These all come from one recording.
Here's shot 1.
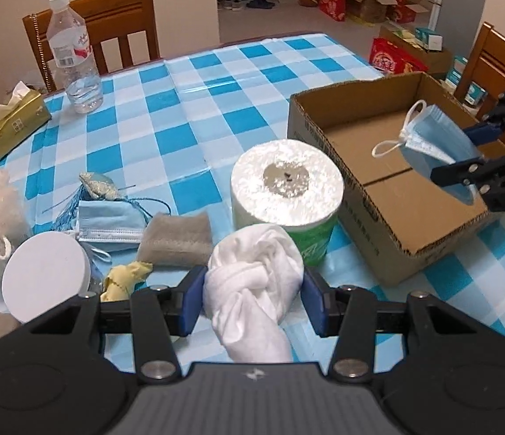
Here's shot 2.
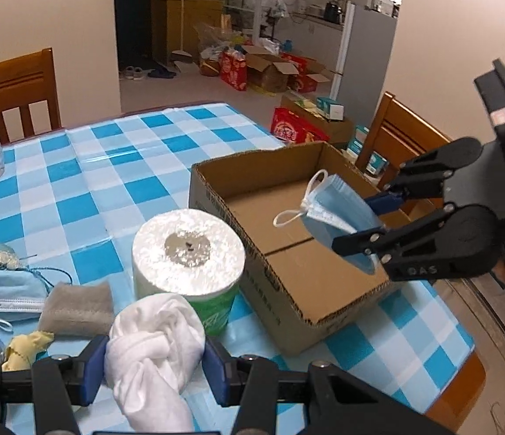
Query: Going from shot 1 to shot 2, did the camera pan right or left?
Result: right
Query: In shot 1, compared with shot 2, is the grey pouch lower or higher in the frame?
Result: higher
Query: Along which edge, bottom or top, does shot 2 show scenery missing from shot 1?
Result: top
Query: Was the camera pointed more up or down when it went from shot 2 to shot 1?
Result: down
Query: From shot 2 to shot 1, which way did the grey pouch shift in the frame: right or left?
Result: right
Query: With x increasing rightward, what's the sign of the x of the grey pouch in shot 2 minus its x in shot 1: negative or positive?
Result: negative
